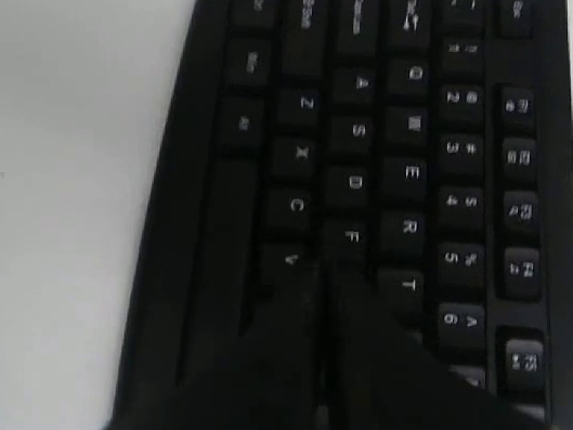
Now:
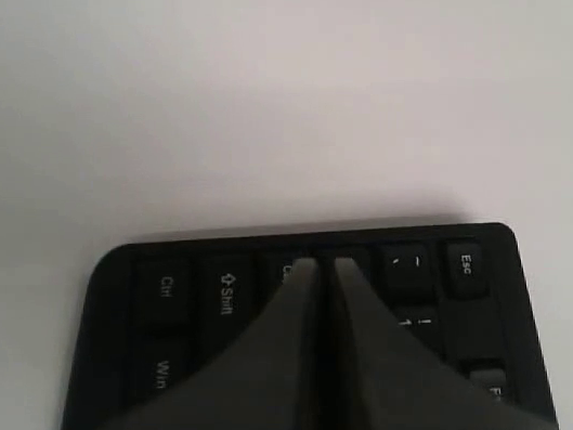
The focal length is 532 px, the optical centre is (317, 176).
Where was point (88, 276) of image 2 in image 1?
[195, 1]
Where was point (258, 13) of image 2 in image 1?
out of view
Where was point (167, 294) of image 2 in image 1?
[259, 8]
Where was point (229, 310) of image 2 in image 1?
[307, 25]
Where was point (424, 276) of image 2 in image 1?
[476, 17]
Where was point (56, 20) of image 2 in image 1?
out of view
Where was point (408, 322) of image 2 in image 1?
[457, 47]
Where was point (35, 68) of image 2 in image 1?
out of view
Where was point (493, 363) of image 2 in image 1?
[524, 89]
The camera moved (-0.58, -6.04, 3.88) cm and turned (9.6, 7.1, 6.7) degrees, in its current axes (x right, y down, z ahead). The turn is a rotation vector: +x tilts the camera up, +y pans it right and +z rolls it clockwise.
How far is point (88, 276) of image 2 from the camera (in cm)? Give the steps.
In image 1: (195, 1)
Lens distortion: small
With the camera's turn undone = (195, 1) rotated by (-9.6, -7.1, -6.7) degrees = (115, 110)
Parallax in y = 110 - 276 = -166 px
Pixels from centre = 110 - 176 = -66 px
Depth = (focal length * move down - pixels from centre * move ahead) / parallax = (532 * (-6.04) - (-66) * 3.88) / (-166) = (-3213.28 - (-256.08)) / (-166) = -2957.2 / (-166) = 17.8 cm
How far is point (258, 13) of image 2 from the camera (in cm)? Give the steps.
In image 1: out of view, so can't triangulate
Depth by eye: about 23.0 cm
